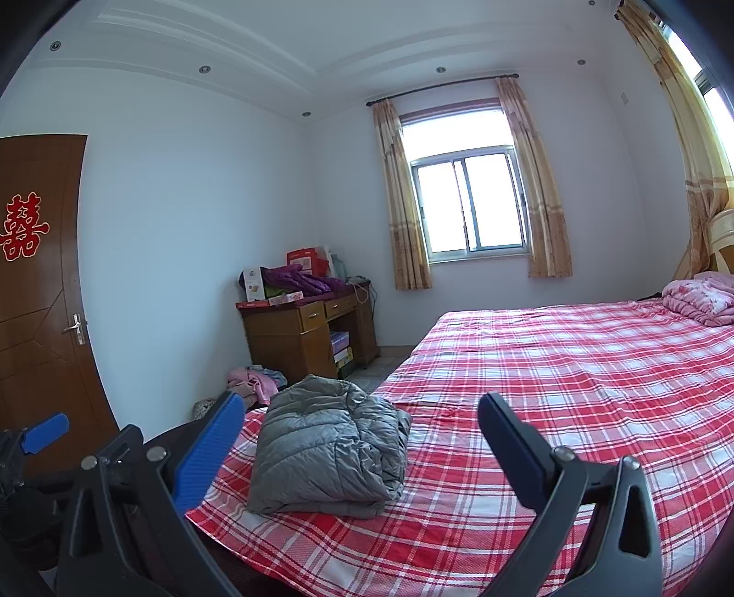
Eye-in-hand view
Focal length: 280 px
Subtracting the depth of the surface at x=194, y=193 from that of the surface at x=288, y=179 gives 0.86 m.
Seen from the camera, the surface at x=535, y=401 lies at a depth of 0.53 m.
The distance from the camera to the surface at x=499, y=233 comes out to 2.15 m.
Comparing the surface at x=406, y=303 with the surface at x=175, y=282, the nearer to the camera is the surface at x=175, y=282.
